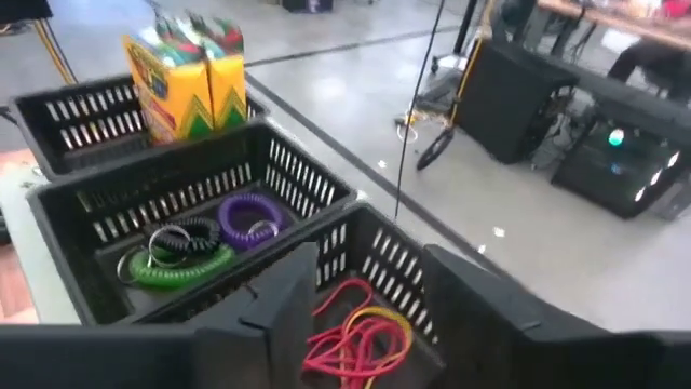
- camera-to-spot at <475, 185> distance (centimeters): 201
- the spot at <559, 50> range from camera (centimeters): 214
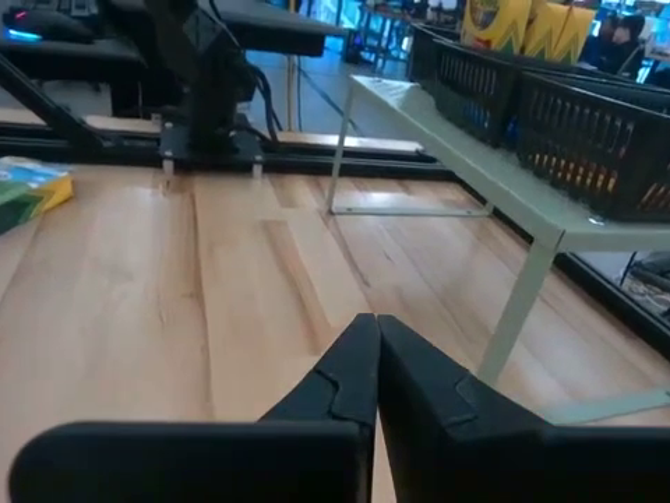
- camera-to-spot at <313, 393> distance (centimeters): 7
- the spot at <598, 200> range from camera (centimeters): 23
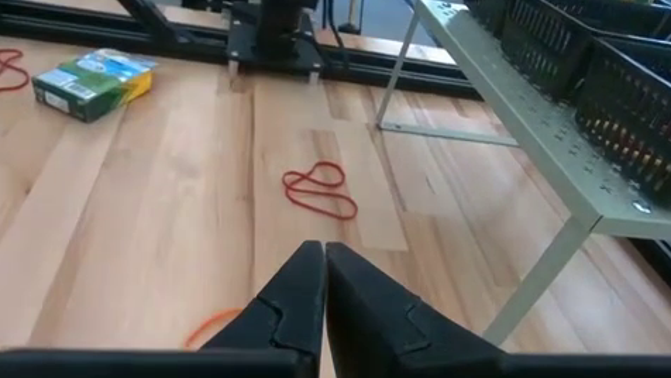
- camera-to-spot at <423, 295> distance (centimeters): 37
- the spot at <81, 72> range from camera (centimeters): 45
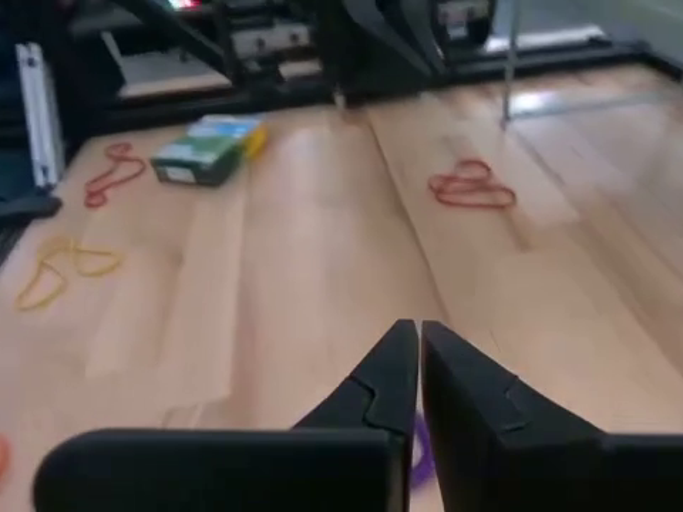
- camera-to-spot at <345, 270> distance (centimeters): 34
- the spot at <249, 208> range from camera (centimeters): 42
